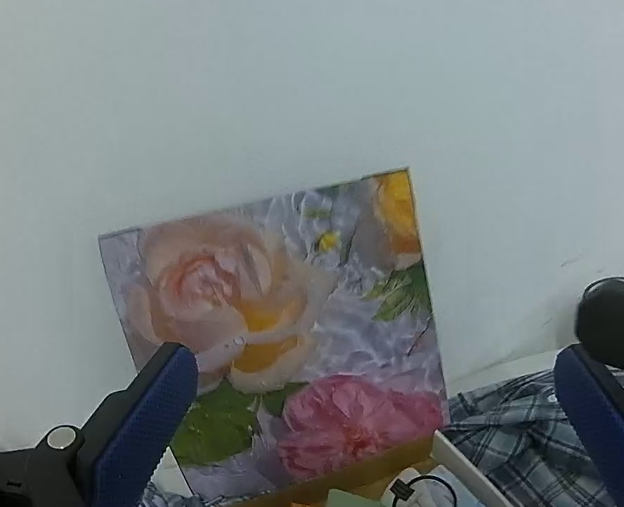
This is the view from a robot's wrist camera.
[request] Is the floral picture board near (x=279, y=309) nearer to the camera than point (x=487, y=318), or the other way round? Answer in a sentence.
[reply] Pretty sure it's the floral picture board near (x=279, y=309).
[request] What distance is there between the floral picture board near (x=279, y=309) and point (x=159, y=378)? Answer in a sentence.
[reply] I get 29.0 cm.
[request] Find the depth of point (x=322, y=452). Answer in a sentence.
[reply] It's about 41.1 cm away.
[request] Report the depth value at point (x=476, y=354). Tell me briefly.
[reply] Somewhere near 51.7 cm.
